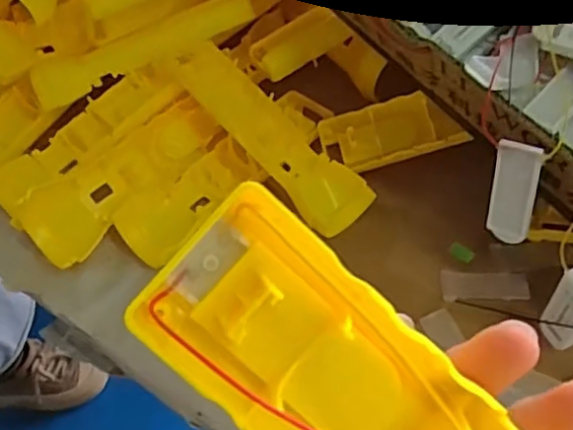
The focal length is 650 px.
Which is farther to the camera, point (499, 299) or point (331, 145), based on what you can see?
point (331, 145)

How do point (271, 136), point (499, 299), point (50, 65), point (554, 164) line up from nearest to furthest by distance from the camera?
point (554, 164) → point (499, 299) → point (271, 136) → point (50, 65)

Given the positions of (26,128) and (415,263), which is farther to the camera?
(26,128)

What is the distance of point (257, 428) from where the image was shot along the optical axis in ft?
0.465

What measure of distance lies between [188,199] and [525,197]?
8.39 inches

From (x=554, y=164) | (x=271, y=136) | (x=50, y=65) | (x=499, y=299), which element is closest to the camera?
(x=554, y=164)

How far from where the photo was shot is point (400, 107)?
1.426ft

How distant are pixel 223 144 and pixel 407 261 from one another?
14.7 centimetres

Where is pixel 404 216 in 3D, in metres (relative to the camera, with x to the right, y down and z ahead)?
(0.075, 0.001, 0.413)

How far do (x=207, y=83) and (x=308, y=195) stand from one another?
104mm

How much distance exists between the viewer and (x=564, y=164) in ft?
1.014

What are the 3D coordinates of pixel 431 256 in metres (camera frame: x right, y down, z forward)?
(0.089, 0.026, 0.399)

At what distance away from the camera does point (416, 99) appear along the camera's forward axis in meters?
0.433

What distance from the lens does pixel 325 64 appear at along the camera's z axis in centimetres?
47.9

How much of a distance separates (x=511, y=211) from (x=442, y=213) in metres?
0.084

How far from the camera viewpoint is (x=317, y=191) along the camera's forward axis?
0.410 meters

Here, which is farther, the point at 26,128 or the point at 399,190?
the point at 26,128

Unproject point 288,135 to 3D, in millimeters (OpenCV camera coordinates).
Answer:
(1, -52, 422)

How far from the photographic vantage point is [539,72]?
1.173 ft

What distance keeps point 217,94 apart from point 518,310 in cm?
23.0

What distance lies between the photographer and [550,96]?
344mm

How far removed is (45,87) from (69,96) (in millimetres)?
17

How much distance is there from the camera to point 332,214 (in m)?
0.407
